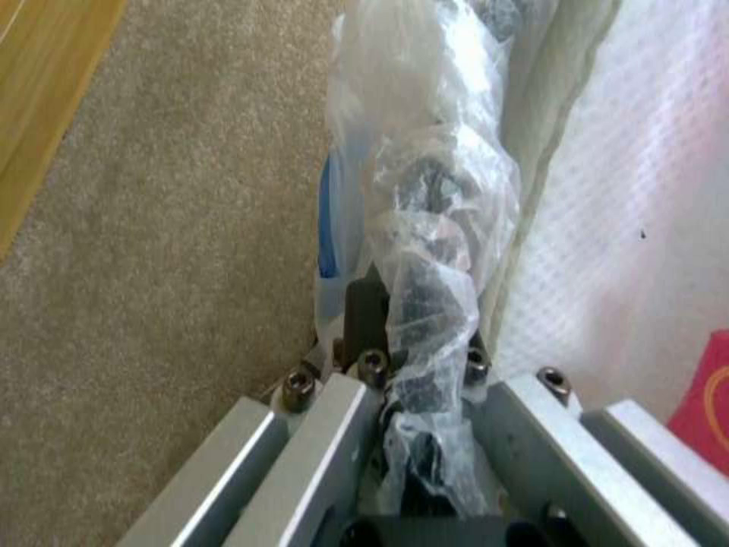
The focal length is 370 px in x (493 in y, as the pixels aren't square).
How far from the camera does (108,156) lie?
348 mm

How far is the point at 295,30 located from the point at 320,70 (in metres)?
0.045

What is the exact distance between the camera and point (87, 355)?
1.039 feet

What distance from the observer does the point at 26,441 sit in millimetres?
299

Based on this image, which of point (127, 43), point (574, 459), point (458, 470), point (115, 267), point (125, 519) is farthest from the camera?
point (127, 43)

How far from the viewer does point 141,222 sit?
0.345m

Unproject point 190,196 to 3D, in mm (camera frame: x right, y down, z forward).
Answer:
(-168, -58, 359)

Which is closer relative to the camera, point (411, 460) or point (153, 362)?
point (411, 460)

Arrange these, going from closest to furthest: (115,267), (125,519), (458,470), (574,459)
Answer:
(574,459) < (458,470) < (125,519) < (115,267)

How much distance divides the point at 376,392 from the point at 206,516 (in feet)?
0.153

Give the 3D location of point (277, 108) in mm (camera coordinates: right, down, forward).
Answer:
(-91, -135, 397)

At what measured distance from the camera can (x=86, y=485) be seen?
0.988ft

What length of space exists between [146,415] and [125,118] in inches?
8.42

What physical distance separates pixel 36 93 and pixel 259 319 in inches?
9.42

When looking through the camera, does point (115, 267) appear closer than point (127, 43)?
Yes

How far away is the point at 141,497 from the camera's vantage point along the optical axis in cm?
30.8

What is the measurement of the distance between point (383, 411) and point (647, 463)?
5.6 cm

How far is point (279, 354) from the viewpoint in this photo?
0.356 m

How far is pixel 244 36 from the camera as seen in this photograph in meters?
0.402

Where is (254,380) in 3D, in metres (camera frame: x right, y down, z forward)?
(-0.101, 0.073, 0.347)

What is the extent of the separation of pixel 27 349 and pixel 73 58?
0.200 m

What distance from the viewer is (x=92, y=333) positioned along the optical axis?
32.1 cm

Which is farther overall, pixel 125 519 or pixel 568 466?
pixel 125 519
